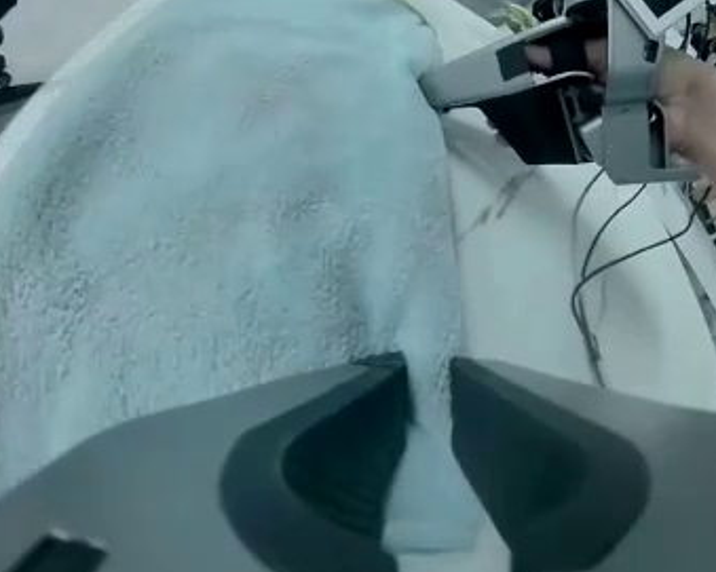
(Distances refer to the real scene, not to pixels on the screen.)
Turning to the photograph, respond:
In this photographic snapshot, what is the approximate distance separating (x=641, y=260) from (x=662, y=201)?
89.2 cm

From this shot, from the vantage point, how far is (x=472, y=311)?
0.160 meters

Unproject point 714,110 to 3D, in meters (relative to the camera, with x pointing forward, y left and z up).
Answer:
(0.088, -0.192, 0.085)

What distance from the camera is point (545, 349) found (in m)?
0.172

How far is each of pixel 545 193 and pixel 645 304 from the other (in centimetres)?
16.3

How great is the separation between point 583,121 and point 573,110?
0.013 m

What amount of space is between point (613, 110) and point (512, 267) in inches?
4.40

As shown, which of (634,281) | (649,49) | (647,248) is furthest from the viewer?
(647,248)

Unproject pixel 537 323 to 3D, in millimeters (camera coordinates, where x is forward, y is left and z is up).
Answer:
(176, -106, -27)

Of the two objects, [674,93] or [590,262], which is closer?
[674,93]

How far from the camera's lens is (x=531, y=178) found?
234mm

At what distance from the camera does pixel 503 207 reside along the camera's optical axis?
203mm

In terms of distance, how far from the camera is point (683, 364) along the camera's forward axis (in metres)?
0.241

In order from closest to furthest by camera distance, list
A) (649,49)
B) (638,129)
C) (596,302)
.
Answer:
1. (649,49)
2. (638,129)
3. (596,302)

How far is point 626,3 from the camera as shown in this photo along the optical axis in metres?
0.076

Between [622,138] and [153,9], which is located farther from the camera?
[153,9]

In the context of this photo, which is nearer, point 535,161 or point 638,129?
point 638,129

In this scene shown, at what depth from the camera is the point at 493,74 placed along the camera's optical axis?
0.141m

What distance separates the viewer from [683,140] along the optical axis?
0.363 feet

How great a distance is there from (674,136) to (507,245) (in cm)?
12.6

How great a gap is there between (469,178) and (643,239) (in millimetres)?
306

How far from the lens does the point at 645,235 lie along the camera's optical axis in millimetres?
316

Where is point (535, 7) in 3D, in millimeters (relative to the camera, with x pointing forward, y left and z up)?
(1450, -1195, 1935)
